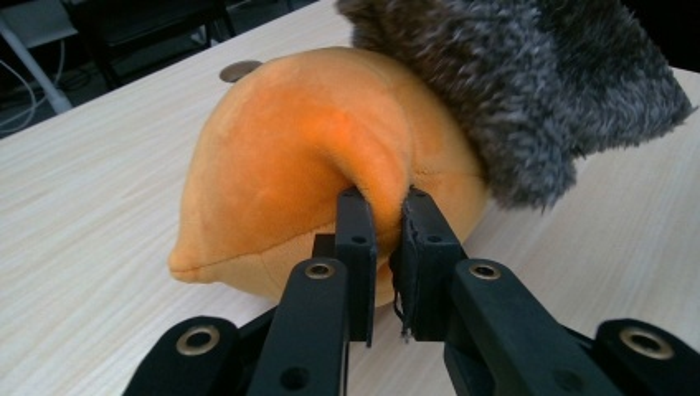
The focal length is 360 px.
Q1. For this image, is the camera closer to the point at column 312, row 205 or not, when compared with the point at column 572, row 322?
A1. Yes

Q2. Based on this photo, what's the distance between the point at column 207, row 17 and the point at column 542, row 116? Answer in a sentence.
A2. That's roughly 133.8 centimetres.

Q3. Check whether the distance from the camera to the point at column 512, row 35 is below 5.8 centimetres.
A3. No

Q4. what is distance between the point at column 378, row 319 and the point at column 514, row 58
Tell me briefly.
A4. Roughly 13.6 centimetres in a straight line.

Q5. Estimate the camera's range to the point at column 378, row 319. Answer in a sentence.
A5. It's about 18.8 centimetres away.

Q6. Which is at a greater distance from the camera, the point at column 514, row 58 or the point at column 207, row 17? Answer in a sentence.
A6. I'd go with the point at column 207, row 17.

